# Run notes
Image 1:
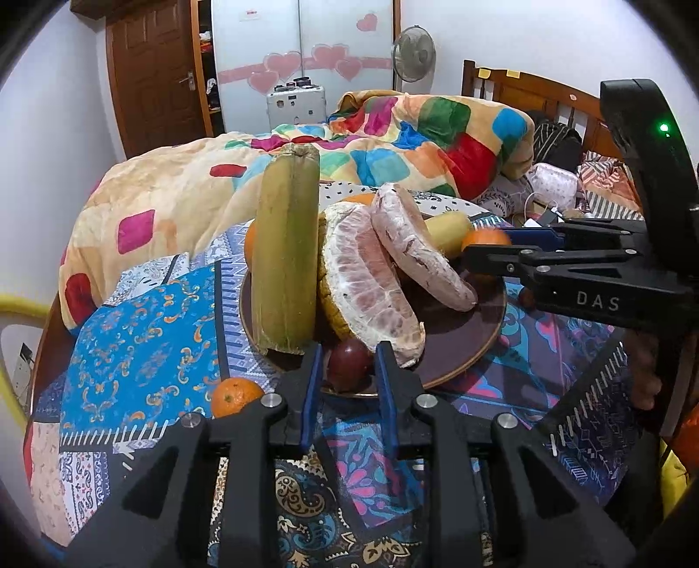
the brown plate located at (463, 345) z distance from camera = 14.6 cm
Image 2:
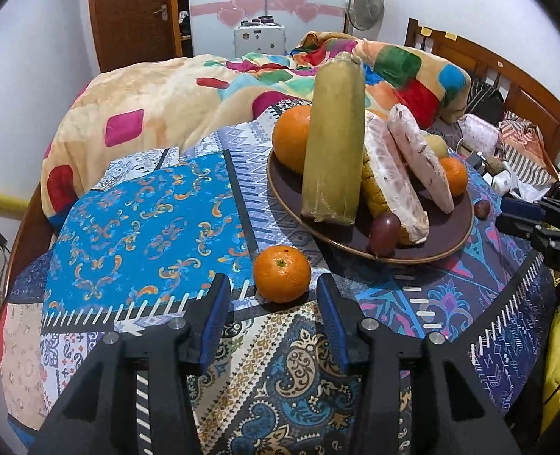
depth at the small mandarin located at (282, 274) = 12.2 cm
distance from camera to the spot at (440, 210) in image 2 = 16.8 cm
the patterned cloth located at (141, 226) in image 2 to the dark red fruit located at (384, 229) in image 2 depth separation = 4.7 cm
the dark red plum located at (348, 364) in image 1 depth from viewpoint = 12.4 cm
